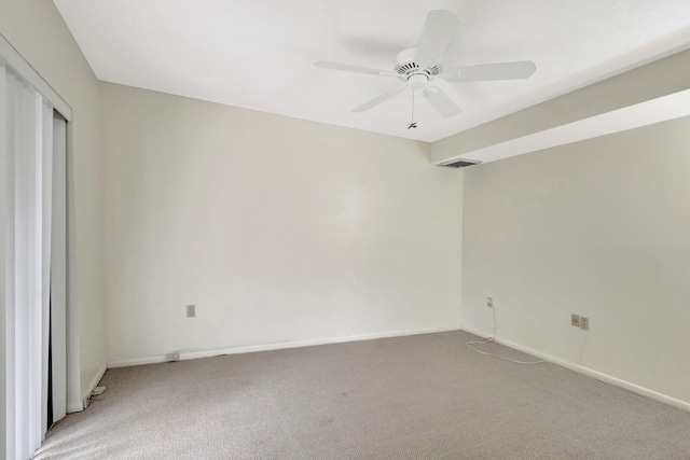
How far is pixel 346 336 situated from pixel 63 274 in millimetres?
2437

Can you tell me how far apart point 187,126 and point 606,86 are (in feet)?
10.6

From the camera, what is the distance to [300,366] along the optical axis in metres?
2.68

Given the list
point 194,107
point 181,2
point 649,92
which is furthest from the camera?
point 194,107

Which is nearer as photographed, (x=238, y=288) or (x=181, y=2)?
(x=181, y=2)

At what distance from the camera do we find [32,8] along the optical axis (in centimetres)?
141

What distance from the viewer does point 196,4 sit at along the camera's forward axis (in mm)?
1588

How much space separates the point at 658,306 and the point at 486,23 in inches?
91.7

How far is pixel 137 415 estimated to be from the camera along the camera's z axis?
1928mm

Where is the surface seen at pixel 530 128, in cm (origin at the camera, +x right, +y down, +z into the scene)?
(156, -85, 264)

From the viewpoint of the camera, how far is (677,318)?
219cm

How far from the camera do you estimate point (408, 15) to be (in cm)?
160

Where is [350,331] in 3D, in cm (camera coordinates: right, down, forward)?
(6, 110, 341)

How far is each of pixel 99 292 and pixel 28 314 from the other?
919 mm

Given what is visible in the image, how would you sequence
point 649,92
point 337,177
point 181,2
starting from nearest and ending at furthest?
point 181,2 < point 649,92 < point 337,177

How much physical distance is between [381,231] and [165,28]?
2.56 metres

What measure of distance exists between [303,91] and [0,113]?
1.77 m

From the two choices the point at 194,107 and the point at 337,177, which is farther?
the point at 337,177

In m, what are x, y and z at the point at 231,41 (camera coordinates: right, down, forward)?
(-0.68, -1.13, 1.88)

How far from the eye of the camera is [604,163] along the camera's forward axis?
103 inches

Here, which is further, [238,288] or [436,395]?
[238,288]

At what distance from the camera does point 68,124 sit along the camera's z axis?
1871 millimetres

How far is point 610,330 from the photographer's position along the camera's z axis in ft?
8.32
